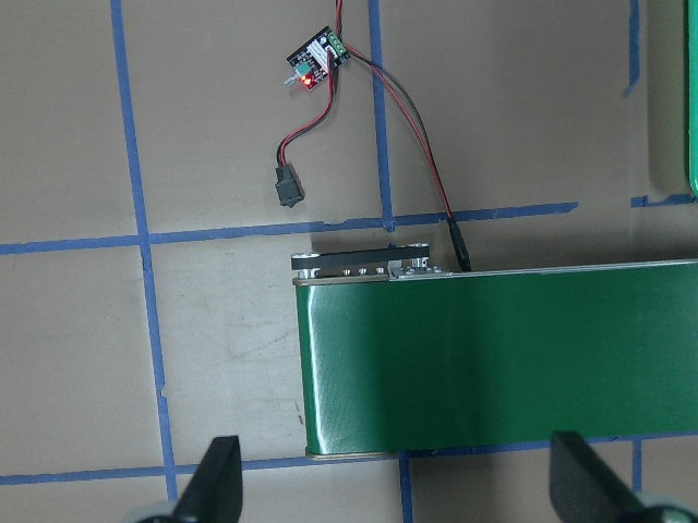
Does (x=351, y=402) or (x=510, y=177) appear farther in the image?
(x=510, y=177)

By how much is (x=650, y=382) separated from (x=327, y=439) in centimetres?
28.4

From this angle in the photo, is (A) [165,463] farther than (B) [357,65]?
Yes

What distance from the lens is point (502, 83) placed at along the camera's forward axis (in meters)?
0.480

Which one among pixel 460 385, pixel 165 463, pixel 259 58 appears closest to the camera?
pixel 460 385

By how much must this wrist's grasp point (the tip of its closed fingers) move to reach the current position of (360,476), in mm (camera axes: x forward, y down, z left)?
(362, 163, 4)

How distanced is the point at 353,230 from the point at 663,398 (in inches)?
12.34

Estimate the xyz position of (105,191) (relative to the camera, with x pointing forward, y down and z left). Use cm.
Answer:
(48.9, -7.0, 23.9)

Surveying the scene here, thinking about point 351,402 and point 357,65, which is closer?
point 351,402

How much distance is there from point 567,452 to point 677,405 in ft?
1.281

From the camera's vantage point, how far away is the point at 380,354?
0.431 meters

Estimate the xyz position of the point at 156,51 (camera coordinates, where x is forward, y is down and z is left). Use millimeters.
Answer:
(475, -199, 184)

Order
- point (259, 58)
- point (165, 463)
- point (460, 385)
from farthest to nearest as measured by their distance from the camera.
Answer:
point (165, 463) → point (259, 58) → point (460, 385)

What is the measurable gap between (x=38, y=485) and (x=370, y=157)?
479 millimetres

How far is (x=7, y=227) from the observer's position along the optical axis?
49.2cm

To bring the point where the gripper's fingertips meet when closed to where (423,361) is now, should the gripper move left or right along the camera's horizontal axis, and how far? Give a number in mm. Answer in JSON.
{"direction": "right", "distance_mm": 49}

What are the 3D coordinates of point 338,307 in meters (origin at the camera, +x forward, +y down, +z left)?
(0.427, 0.037, 0.011)

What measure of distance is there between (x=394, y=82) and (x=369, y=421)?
1.024 feet

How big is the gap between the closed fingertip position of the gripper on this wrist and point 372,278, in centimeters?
27.0

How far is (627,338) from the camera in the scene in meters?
0.433

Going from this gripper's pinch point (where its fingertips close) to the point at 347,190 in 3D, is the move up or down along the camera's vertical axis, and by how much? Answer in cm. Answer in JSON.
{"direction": "up", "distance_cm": 12.9}

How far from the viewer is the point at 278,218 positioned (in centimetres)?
49.3

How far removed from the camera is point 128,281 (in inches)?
19.63

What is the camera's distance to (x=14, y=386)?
1.674ft

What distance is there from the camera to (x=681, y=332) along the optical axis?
0.433 meters

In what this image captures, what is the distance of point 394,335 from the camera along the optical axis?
42.9 centimetres

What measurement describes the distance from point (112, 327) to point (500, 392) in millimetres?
375
